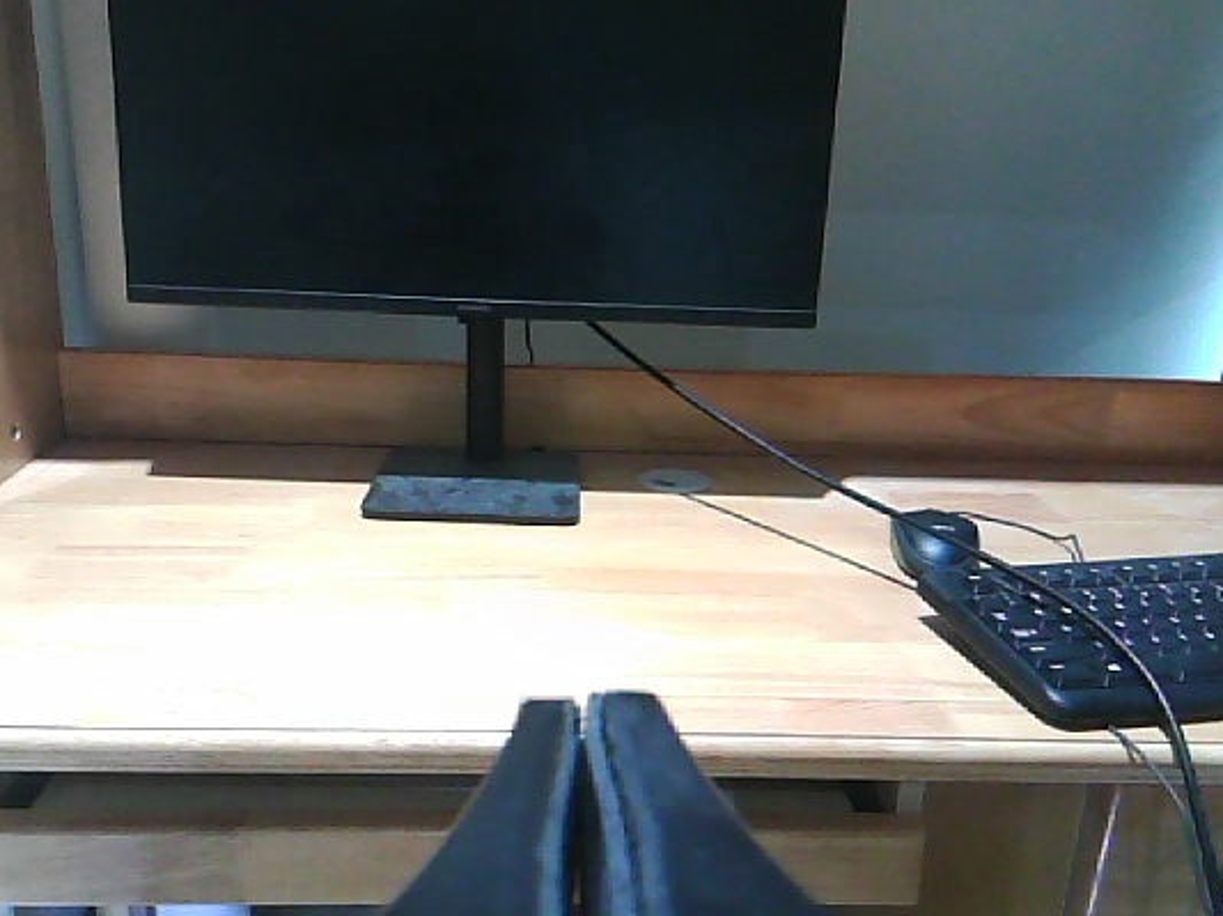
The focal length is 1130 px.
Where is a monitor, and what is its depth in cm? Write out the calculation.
Location: (476, 141)
Endpoints: (125, 252), (822, 252)
Span in the image = 822 - 125 = 697 px
Actual span ≈ 54.1 cm
Depth = focal length × actual span / span in the image = 1130 × 54.1 / 697 = 87.7 cm
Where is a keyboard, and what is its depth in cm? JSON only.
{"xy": [1162, 634], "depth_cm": 69.3}
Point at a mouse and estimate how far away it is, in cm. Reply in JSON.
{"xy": [932, 538], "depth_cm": 83.5}
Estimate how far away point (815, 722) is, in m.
0.648
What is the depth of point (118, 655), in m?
0.661
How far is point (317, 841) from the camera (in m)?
0.630
